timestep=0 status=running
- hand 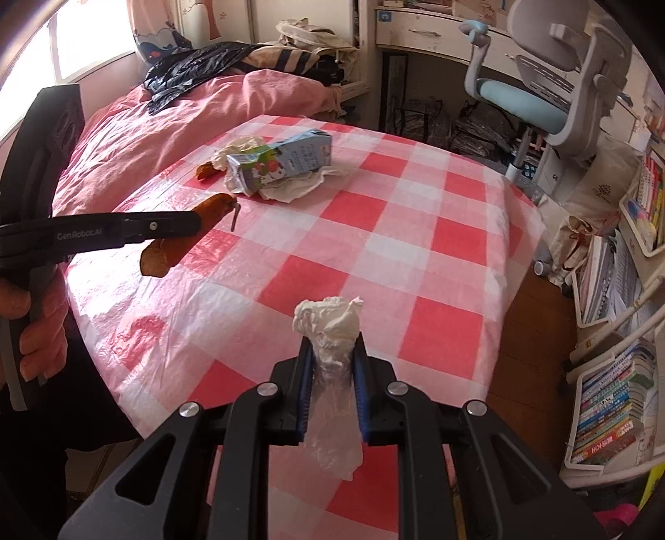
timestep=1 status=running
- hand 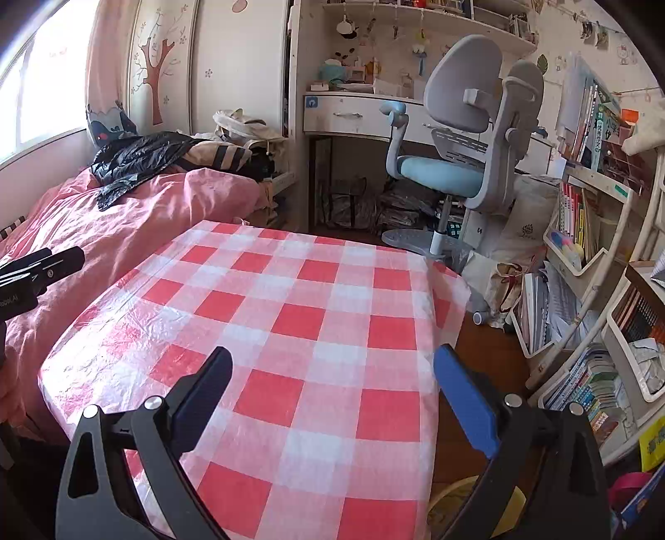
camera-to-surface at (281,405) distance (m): 0.212
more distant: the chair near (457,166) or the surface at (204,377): chair near (457,166)
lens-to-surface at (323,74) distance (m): 1.037
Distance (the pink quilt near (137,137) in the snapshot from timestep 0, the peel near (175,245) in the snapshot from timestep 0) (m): 0.456
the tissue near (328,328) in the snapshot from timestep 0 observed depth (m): 0.108
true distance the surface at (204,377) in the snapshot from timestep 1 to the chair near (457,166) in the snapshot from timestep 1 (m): 0.733
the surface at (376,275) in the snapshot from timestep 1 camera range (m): 0.387
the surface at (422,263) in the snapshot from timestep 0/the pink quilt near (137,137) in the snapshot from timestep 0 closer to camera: surface at (422,263) in the snapshot from timestep 0
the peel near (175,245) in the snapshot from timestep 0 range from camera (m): 0.152
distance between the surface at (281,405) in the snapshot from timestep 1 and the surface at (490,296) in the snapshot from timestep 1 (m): 0.895
